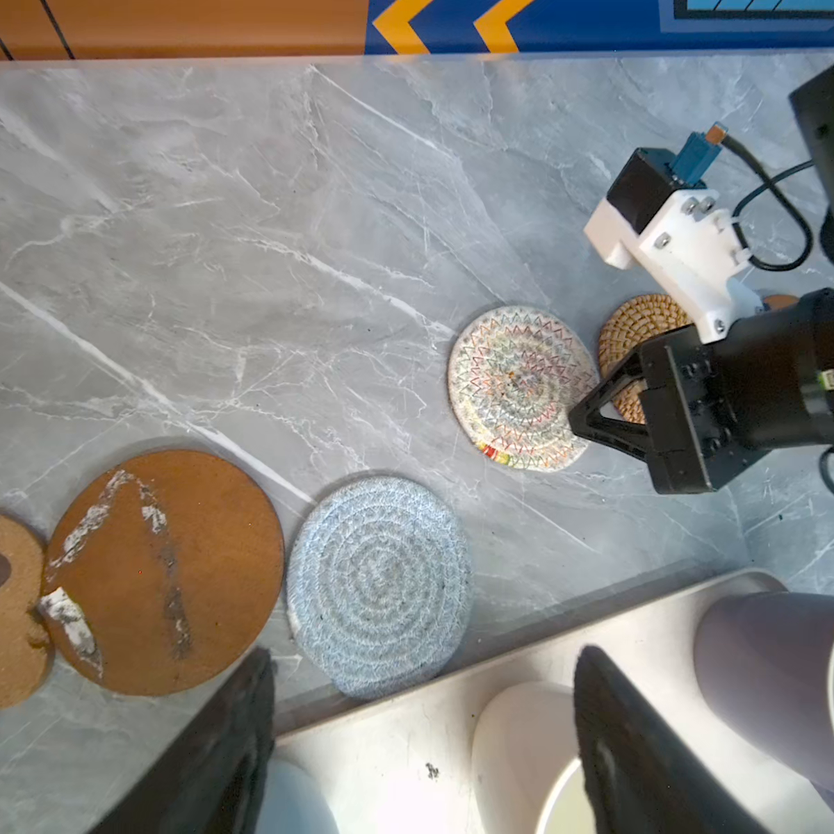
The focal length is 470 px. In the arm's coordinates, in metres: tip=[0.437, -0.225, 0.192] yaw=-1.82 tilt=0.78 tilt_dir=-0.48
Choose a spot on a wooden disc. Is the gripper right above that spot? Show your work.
Wooden disc: pixel (162, 557)
Spot straight below the gripper: (352, 604)
Gap right in the image ~ -0.095 m
Gap up in the image ~ 0.023 m
Image right, in the arm's axes = (cos(yaw), sin(yaw)) = (cos(-1.82), sin(-1.82)) = (-0.247, -0.969)
Image up, in the arm's axes = (-sin(yaw), cos(yaw)) = (0.969, -0.247)
Move = gap right * image right + gap up * image up = -0.095 * (-0.247, -0.969) + 0.023 * (0.969, -0.247) = (0.046, 0.086) m
Goal = tip + move = (0.437, -0.225) + (0.046, 0.086) = (0.483, -0.139) m
Distance to move = sqrt(0.046**2 + 0.086**2) = 0.098 m
Lined up (within 0.02 m)? 0.098 >= 0.02, so no
